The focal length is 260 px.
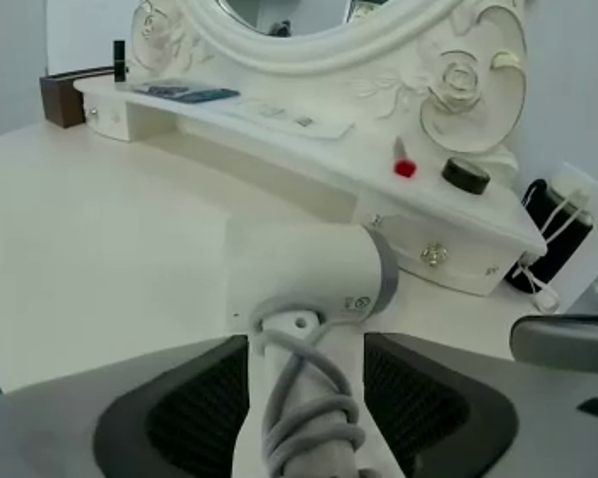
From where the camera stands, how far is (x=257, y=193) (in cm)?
32.1

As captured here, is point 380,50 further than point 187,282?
Yes

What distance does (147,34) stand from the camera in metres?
0.342

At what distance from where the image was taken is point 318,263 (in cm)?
15.1

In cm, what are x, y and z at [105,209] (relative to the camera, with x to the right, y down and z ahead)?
(-21.4, -2.9, 24.7)

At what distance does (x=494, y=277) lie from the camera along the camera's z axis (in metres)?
0.223

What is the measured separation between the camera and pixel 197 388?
0.068 meters

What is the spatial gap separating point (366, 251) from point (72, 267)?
0.243 meters

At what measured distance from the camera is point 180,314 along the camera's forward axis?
183 mm

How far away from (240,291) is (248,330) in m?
0.028

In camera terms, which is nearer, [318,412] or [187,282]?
[318,412]

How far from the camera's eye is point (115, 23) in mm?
414

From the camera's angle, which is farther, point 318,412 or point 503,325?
point 503,325

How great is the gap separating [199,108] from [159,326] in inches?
9.69

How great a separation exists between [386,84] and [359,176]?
151mm

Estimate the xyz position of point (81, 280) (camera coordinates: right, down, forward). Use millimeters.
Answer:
(-181, 39, 180)

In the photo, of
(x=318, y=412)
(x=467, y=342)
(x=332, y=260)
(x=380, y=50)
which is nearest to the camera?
(x=318, y=412)

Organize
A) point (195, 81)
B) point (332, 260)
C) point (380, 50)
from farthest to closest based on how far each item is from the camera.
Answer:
1. point (195, 81)
2. point (380, 50)
3. point (332, 260)

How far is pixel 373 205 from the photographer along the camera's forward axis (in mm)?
239

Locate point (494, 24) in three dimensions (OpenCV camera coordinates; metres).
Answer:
(0.209, -0.223, 0.179)

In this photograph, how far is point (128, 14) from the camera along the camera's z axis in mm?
390

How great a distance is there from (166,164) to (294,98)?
8.10 inches

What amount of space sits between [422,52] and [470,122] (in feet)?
0.323
